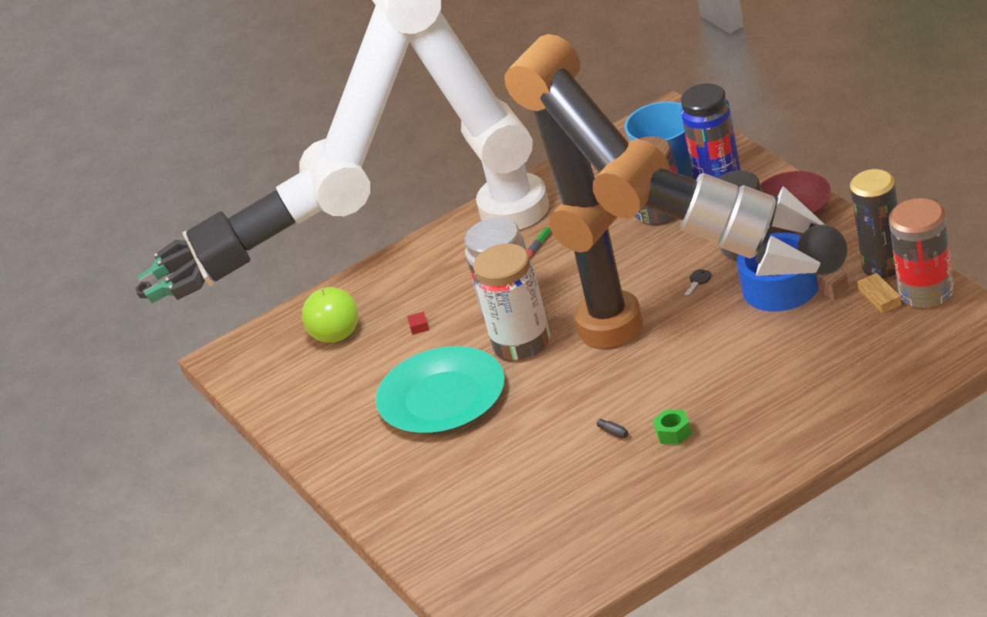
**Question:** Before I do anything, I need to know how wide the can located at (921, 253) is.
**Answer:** 0.06 metres

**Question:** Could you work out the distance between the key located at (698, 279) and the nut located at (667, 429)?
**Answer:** 0.30 metres

